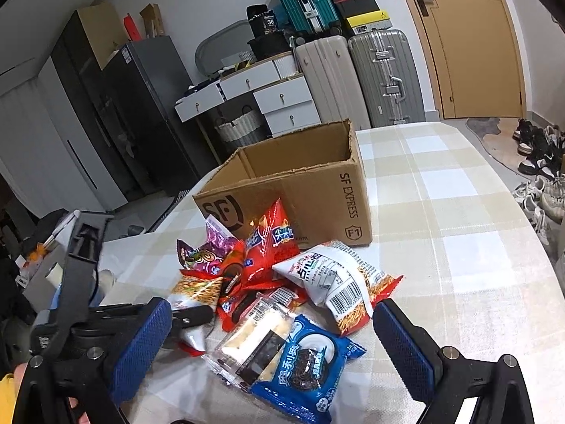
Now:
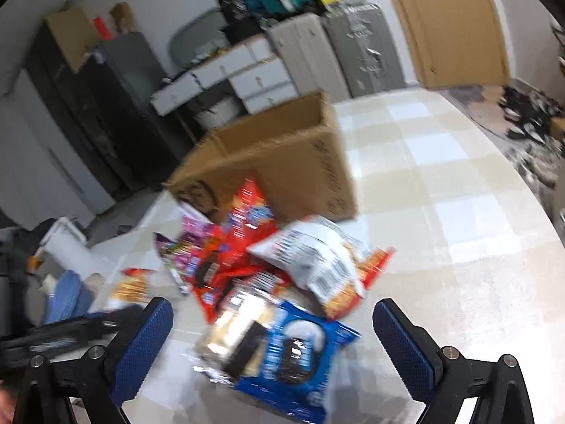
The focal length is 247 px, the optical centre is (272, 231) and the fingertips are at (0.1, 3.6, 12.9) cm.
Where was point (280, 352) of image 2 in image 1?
[293, 360]
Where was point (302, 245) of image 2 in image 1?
[322, 266]
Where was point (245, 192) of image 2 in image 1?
[271, 213]
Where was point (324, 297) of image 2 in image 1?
[338, 315]
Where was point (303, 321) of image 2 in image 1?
[317, 334]
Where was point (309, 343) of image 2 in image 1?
[320, 354]
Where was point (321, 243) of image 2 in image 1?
[339, 266]
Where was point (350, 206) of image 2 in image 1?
[367, 234]
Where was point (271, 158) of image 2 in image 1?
[297, 183]
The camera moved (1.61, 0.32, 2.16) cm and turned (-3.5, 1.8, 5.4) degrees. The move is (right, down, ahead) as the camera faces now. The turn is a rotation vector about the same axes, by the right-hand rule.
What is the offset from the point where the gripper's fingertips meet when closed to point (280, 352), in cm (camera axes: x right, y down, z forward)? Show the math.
Same point in image 1: (293, 360)
Lens distortion: too large to triangulate
Depth ≈ 16.4 cm
Right of the camera ≈ 0.6 cm
Down from the camera ≈ 8.7 cm
From the fingertips = (right, down, depth) - fingertips = (0.6, 8.7, 16.4) - (0.1, 3.6, 12.9) = (0.5, 5.1, 3.5) cm
Between the fingers? no
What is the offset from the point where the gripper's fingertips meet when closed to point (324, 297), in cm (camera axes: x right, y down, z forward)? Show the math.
Same point in image 1: (338, 315)
Lens distortion: too large to triangulate
Depth ≈ 17.8 cm
Right of the camera ≈ 3.9 cm
Down from the camera ≈ 5.0 cm
From the fingertips = (right, down, depth) - fingertips = (3.9, 5.0, 17.8) - (0.1, 3.6, 12.9) = (3.8, 1.4, 4.9) cm
Between the fingers? no
